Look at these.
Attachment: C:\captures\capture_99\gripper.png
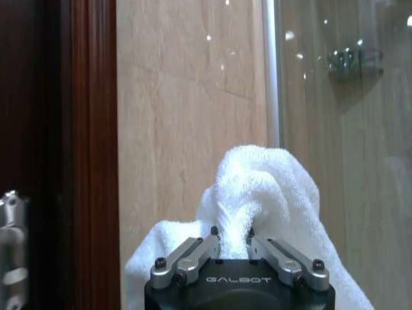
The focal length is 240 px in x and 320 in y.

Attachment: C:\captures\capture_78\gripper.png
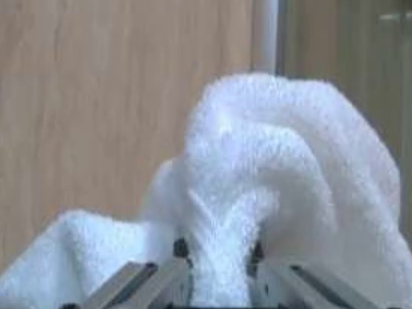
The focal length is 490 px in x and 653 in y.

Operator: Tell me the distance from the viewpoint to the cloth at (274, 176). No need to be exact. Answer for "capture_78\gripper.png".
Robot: 20 cm.
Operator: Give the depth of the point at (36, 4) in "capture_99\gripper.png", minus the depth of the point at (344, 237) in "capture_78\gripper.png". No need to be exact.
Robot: 22 cm.
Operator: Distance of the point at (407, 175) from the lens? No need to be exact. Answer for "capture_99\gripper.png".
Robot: 53 cm.
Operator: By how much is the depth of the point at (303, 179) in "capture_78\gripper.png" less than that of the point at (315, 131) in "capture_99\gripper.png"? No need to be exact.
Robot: 49 cm.
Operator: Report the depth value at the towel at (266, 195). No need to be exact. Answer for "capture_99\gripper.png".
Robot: 19 cm.
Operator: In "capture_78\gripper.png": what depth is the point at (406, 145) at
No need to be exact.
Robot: 65 cm.
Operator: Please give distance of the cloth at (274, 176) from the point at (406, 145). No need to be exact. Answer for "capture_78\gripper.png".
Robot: 51 cm.
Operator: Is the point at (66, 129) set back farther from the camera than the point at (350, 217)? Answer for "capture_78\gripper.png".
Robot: Yes.
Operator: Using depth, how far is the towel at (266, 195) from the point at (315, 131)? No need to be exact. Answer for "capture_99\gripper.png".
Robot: 58 cm.
